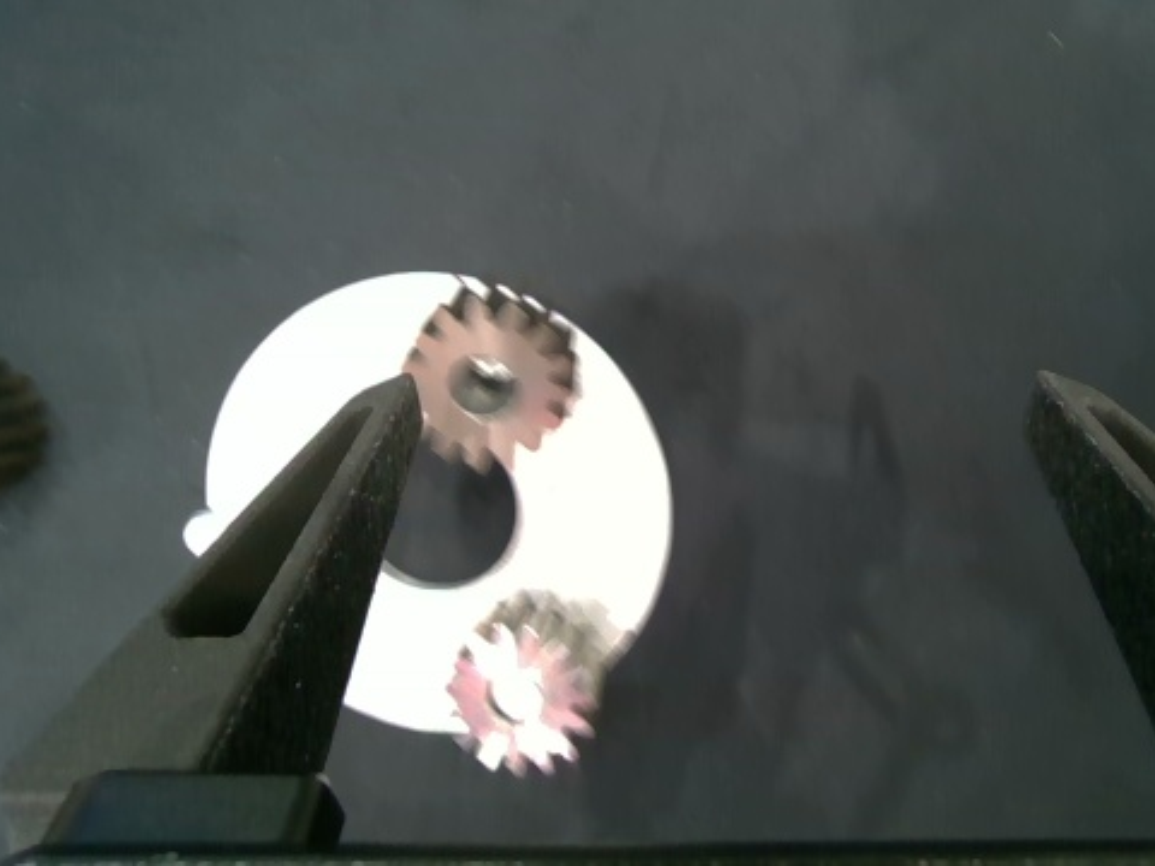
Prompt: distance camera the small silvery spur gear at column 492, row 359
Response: The camera is 18.5 cm from the small silvery spur gear at column 492, row 359.

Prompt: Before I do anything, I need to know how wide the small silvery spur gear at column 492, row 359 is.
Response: It measures about 3.8 cm.

